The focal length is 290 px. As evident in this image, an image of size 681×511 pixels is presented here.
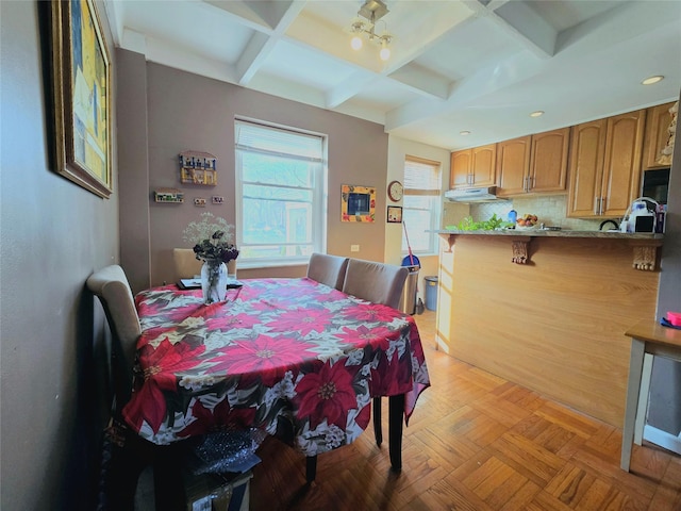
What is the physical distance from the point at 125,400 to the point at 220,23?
8.54 ft

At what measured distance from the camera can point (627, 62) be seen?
2150mm

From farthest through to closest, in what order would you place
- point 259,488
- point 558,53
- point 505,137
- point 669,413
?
point 505,137, point 558,53, point 669,413, point 259,488

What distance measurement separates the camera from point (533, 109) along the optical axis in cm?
302

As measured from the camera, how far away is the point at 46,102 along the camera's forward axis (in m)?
0.72

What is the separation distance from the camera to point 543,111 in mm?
3066

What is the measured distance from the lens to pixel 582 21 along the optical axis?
2068mm

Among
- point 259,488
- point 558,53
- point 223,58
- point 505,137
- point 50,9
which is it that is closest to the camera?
point 50,9

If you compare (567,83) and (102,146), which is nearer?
(102,146)

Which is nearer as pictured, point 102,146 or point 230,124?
point 102,146

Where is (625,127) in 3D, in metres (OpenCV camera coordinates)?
(2.93, -1.32, 2.97)

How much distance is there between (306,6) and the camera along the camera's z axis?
82.6 inches

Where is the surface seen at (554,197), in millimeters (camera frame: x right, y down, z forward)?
(2813, -761, 3783)

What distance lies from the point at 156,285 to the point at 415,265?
303cm

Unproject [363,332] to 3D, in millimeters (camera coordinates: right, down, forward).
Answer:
(94, 316, 1182)

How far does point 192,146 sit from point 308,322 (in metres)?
2.28

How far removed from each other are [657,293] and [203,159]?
345cm

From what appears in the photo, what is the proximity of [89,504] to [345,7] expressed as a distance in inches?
121

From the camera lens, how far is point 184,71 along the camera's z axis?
262cm

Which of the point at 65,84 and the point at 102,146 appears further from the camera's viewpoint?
the point at 102,146

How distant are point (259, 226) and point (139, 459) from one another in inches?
90.5

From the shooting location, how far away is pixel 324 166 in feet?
11.6

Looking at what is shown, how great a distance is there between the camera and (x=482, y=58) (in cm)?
255
